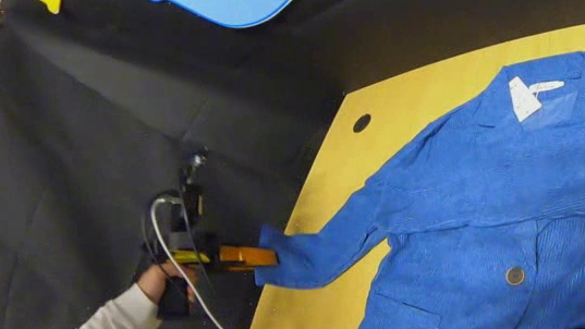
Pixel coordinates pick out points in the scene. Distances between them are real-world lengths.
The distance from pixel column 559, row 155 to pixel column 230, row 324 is 114.0 centimeters.
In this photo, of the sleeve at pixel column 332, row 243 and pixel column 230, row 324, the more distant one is pixel column 230, row 324.
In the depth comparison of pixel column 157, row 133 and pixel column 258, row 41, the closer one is pixel column 258, row 41.
